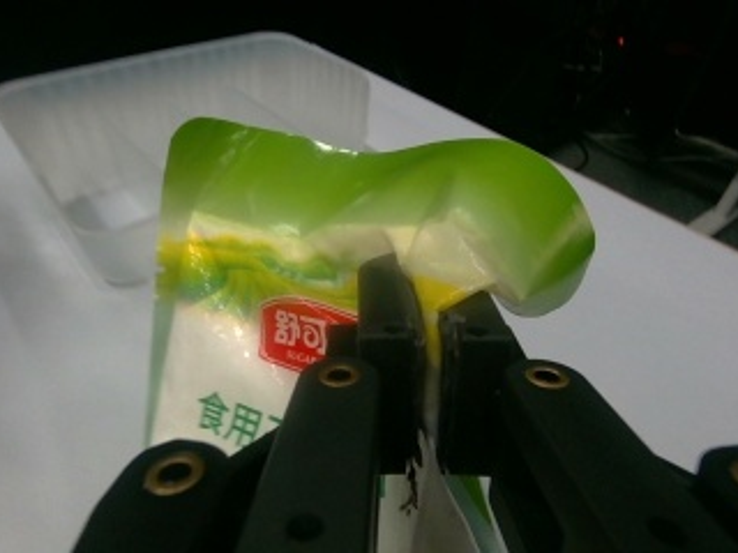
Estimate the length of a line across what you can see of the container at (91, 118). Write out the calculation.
Actual size ≈ 24.1 cm
Edge pixels: (51, 196), (305, 42)
Size in the image = √((305 - 51)² + (196 - 42)²) = 297 px
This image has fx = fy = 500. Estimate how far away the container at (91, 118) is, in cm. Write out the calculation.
Depth = focal length · actual size / size in the image = 500 · 24.1 / 297 = 40.6 cm
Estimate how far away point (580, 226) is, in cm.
10.1
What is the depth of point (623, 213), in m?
0.421
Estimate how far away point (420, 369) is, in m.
0.082
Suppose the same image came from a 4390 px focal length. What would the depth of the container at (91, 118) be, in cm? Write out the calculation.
Depth = focal length · actual size / size in the image = 4390 · 24.1 / 297 = 356.2 cm
